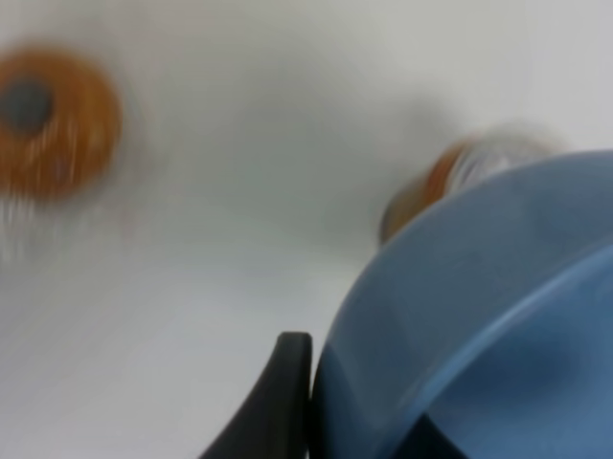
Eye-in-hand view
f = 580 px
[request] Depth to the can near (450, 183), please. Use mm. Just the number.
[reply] 235
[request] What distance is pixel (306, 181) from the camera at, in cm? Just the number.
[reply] 31.0
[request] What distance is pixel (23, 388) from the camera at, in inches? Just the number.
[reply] 10.9
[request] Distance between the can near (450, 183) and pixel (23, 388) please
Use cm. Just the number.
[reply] 21.8
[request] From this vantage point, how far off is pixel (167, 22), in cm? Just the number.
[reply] 30.8
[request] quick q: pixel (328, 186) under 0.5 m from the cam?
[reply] yes
